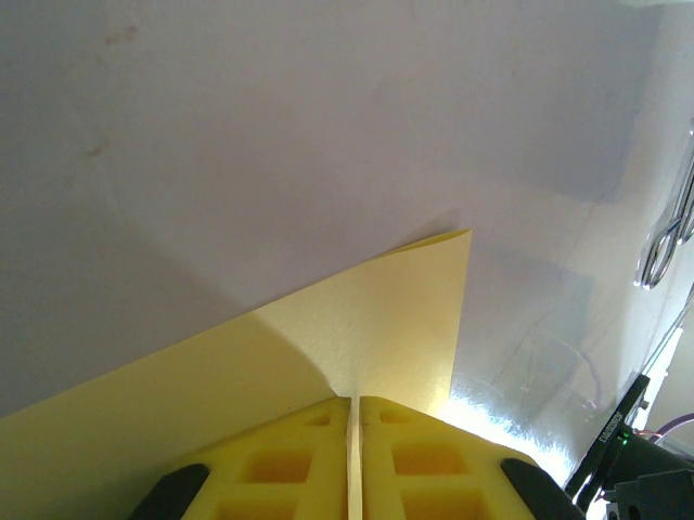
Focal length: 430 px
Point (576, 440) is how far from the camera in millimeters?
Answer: 319 mm
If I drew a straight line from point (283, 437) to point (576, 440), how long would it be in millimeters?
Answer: 325 mm
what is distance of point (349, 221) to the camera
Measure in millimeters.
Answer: 75 mm
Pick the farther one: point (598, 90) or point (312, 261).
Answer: Point (598, 90)
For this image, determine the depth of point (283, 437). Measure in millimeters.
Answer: 73 mm
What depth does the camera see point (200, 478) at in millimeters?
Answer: 61 mm
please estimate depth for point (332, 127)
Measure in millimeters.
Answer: 66 mm
